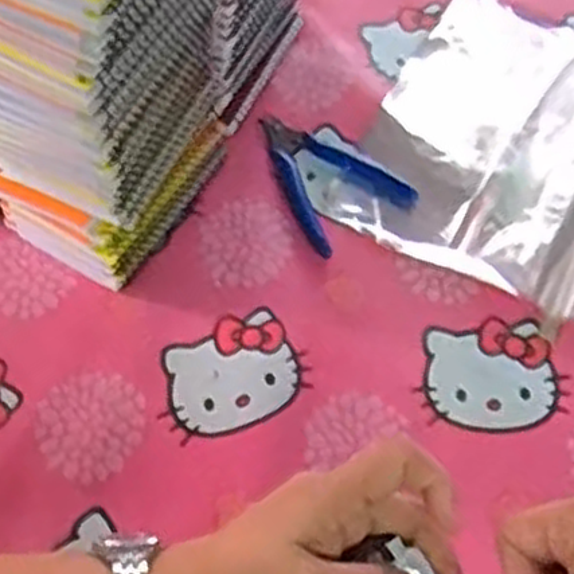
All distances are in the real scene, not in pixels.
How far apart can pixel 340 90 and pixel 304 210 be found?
0.366 ft

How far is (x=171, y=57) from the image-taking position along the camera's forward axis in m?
0.51

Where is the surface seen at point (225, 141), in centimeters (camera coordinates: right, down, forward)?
(-4.2, -10.0, 64.2)

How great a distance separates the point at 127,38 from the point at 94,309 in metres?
0.22

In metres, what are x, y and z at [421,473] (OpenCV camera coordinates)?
(0.054, 0.075, 0.400)

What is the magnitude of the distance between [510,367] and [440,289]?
0.212 feet

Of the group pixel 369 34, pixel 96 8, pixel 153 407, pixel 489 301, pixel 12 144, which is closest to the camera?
pixel 96 8

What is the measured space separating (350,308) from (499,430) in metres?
0.11

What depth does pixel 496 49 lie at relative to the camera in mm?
723

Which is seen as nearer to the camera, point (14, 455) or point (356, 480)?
point (356, 480)

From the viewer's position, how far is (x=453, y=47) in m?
0.72

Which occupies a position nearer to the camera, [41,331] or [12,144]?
[12,144]

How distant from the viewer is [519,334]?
61.6 cm

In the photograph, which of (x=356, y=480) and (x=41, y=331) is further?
(x=41, y=331)

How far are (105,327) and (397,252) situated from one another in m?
0.20

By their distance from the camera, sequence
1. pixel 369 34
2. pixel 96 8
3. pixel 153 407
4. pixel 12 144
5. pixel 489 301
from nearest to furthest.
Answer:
pixel 96 8
pixel 12 144
pixel 153 407
pixel 489 301
pixel 369 34

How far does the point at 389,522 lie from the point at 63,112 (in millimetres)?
241

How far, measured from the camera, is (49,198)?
0.55 m

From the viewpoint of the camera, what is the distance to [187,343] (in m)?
0.58

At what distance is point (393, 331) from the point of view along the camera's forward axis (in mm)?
607

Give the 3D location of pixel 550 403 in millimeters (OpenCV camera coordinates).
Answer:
(157, 69, 594)

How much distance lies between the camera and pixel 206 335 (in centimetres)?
59.0

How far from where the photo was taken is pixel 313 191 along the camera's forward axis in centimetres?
65.2
